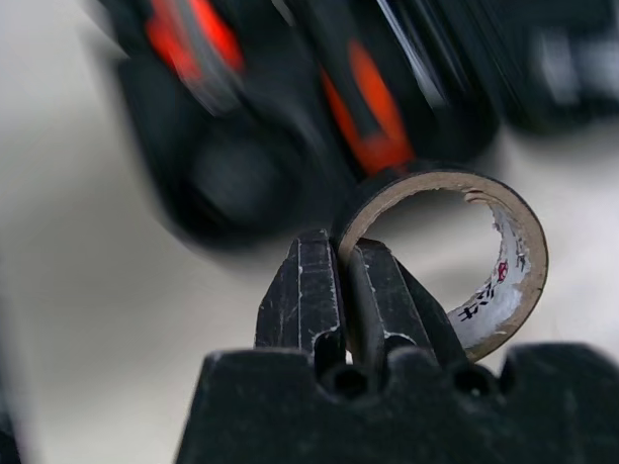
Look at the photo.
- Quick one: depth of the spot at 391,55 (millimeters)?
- 171 mm
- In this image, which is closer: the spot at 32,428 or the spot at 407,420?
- the spot at 407,420
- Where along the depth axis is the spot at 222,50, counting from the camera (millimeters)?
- 176 mm
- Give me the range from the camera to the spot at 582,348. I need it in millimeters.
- 62 mm
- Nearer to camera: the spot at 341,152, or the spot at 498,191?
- the spot at 498,191
